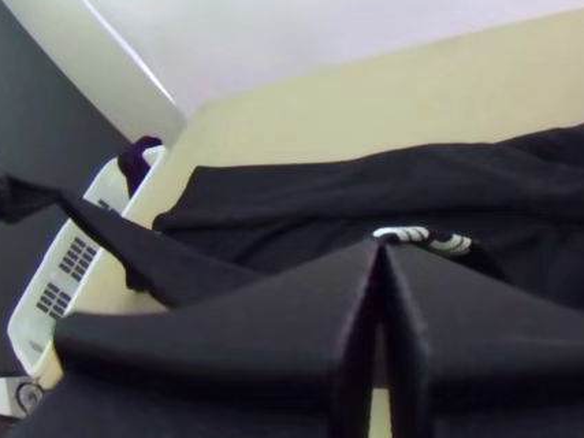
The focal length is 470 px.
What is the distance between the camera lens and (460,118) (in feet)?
1.515

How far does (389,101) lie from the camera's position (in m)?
0.562

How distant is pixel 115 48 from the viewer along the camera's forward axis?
127.1cm

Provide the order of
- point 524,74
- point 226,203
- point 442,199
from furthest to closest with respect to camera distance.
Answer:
point 226,203 > point 524,74 > point 442,199

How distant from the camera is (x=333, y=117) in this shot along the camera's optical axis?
627 millimetres

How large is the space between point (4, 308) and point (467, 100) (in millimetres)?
1635

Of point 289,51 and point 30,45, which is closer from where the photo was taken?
point 289,51

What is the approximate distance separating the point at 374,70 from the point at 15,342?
97.7cm

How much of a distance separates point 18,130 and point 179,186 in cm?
112.0

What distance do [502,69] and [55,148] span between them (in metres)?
1.639

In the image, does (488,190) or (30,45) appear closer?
(488,190)

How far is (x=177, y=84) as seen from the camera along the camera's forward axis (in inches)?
49.97

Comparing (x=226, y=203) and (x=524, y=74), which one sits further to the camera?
(x=226, y=203)

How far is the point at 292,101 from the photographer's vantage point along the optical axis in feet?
2.413

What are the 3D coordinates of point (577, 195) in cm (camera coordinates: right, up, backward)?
(19.9, 1.0, -28.7)

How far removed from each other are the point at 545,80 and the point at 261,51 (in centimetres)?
68.2

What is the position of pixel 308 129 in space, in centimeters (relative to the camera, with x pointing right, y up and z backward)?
(2.2, 12.4, -64.8)

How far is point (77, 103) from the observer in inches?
66.43

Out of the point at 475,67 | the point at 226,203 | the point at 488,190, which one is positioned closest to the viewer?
the point at 488,190

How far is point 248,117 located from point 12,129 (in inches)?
47.37

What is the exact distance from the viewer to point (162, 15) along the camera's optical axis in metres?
1.025

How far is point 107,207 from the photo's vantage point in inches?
48.42

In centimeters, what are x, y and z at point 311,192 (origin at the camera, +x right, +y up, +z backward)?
(2.1, 3.0, -52.5)
